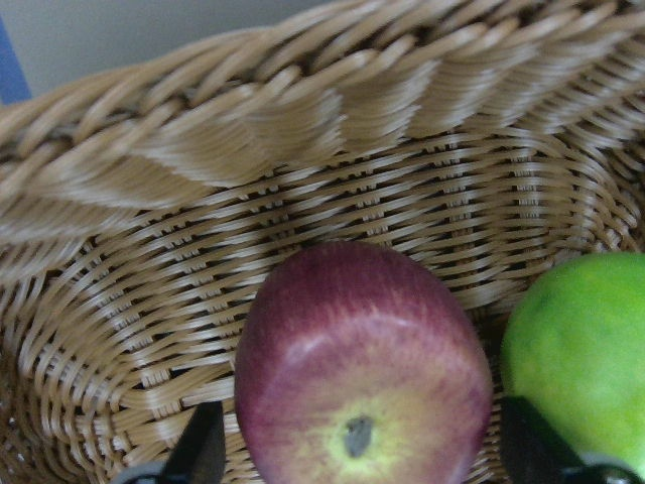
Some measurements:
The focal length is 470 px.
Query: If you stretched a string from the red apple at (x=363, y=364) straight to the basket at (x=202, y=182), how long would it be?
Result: 7.3 cm
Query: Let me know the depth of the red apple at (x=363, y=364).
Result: 11.4 cm
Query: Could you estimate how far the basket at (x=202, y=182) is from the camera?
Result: 14.3 cm
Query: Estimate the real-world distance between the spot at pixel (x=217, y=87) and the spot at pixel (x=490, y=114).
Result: 10.1 cm
